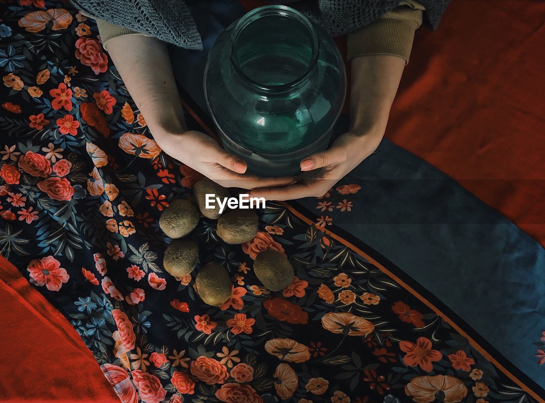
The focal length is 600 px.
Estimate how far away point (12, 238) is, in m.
0.899
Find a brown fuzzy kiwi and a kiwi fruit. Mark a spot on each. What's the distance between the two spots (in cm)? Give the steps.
Brown fuzzy kiwi: pixel (273, 270), depth ≈ 82.2 cm
Kiwi fruit: pixel (237, 226), depth ≈ 83.3 cm
Difference in the image plane ≈ 7.8 cm
Depth difference = 83.3 - 82.2 = 1.1 cm
Distance = √(difference in the image plane² + depth difference²) = √(7.8² + 1.1²) = 7.9 cm
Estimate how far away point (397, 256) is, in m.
0.851
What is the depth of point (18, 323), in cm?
90.0
